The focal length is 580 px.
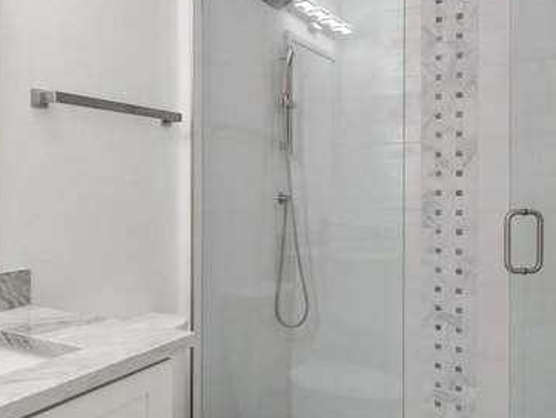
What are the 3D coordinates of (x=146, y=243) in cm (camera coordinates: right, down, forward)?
(-44, 11, 190)

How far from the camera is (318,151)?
186 centimetres

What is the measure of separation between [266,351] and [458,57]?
1413 millimetres

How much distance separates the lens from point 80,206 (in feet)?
5.20

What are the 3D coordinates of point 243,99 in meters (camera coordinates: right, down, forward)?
(-0.12, -0.39, 1.99)

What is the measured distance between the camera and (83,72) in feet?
5.13

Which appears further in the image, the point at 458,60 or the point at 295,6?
the point at 458,60

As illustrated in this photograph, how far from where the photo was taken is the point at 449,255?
2498 mm

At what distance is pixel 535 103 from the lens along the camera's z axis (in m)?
1.96

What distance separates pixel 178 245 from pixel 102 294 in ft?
1.45

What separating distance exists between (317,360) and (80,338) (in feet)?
3.24

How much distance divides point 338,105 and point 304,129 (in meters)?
0.14

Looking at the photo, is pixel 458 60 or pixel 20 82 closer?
pixel 20 82

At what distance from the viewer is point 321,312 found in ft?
6.26

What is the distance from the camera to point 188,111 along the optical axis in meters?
2.05

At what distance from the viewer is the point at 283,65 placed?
1.88 metres

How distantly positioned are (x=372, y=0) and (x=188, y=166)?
84 centimetres

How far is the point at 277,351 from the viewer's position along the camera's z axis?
2.00 metres

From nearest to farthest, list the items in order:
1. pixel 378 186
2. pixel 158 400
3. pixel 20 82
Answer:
1. pixel 158 400
2. pixel 20 82
3. pixel 378 186

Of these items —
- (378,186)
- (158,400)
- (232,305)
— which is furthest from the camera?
(232,305)

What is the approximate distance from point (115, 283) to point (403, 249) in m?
0.87

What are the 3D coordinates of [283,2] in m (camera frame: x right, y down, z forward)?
(0.02, -0.68, 1.86)
